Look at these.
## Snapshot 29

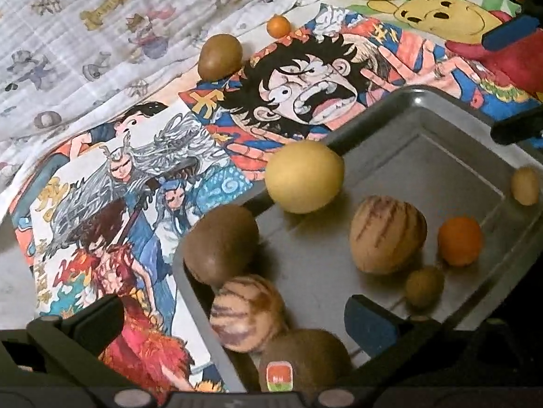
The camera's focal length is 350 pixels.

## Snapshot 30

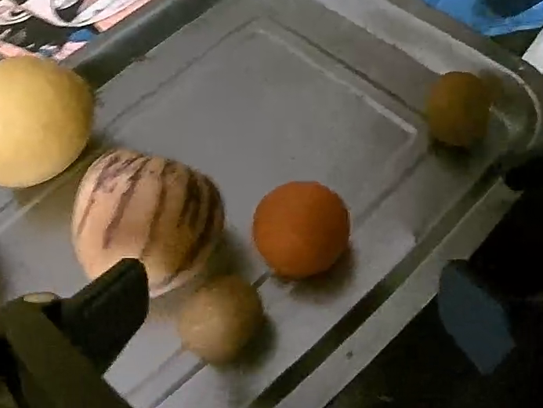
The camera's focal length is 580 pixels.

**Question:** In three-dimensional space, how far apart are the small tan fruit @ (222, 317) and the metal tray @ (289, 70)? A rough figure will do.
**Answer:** 13 cm

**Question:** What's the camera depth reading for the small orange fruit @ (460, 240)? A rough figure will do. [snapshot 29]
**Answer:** 19 cm

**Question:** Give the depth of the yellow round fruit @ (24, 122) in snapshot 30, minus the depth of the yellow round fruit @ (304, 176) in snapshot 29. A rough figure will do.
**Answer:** -3 cm

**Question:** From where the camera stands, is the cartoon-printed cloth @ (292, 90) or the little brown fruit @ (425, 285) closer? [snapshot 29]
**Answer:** The little brown fruit

